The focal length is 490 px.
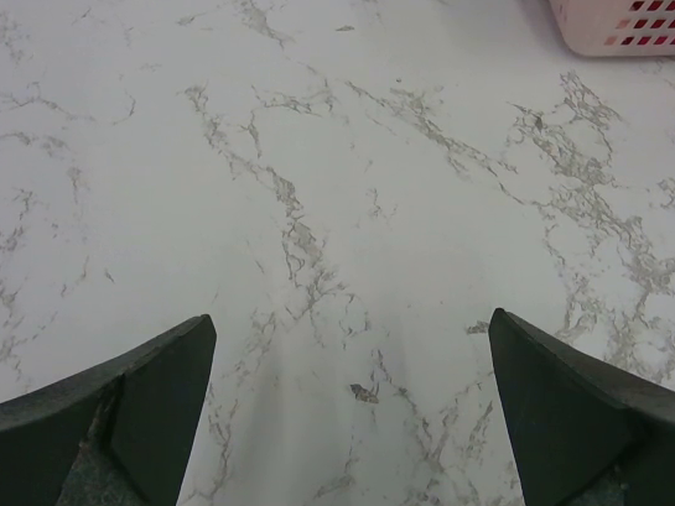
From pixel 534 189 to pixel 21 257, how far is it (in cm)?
26.7

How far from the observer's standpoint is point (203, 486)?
0.189 m

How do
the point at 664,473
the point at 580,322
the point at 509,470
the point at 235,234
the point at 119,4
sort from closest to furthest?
the point at 664,473, the point at 509,470, the point at 580,322, the point at 235,234, the point at 119,4

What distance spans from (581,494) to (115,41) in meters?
0.363

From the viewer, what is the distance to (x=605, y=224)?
0.812 ft

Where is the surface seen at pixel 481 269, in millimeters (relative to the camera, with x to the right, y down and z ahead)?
(71, 8, 236)

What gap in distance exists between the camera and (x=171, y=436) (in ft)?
0.380

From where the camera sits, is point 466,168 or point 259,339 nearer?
point 259,339

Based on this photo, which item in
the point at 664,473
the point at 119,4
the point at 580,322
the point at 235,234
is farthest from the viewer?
the point at 119,4

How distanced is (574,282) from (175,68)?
0.885 feet

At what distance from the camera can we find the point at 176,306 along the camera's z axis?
0.230 meters

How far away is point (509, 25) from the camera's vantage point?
333 millimetres

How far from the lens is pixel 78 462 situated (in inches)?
3.08

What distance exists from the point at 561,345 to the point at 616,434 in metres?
0.038

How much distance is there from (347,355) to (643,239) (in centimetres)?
16.4

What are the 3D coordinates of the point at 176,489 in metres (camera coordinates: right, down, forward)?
(-0.040, 0.059, 0.119)

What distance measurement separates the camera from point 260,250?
0.801 feet

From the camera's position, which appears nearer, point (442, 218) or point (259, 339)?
point (259, 339)

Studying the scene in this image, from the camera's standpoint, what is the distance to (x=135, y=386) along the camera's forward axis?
0.321ft

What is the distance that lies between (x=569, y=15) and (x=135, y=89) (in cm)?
27.1

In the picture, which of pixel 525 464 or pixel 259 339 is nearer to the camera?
pixel 525 464

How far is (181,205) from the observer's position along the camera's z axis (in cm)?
26.0

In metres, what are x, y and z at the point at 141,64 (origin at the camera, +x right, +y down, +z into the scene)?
(-0.126, -0.121, 0.319)
